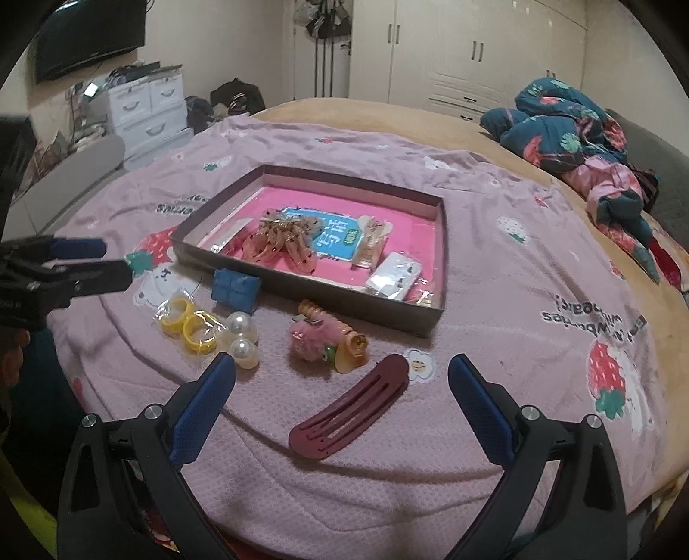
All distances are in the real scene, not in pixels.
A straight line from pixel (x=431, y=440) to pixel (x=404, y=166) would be 49.4 centimetres long.
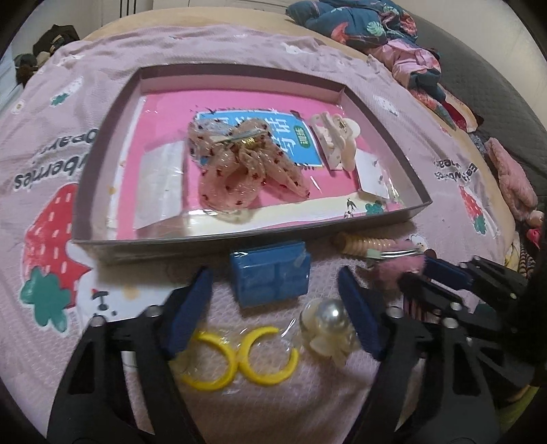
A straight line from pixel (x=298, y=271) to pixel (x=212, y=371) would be 8.0 centimetres long.
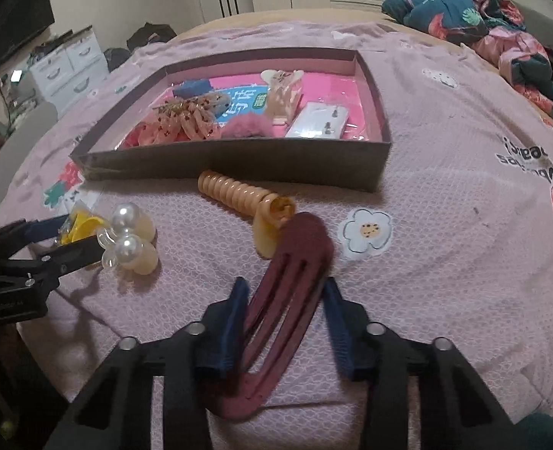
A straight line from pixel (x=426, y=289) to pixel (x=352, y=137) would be 13.0 centimetres long.
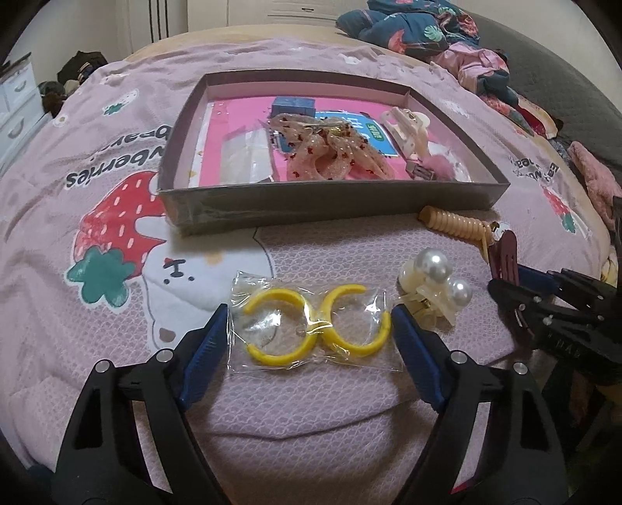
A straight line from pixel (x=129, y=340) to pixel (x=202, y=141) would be 18.0 centimetres long.
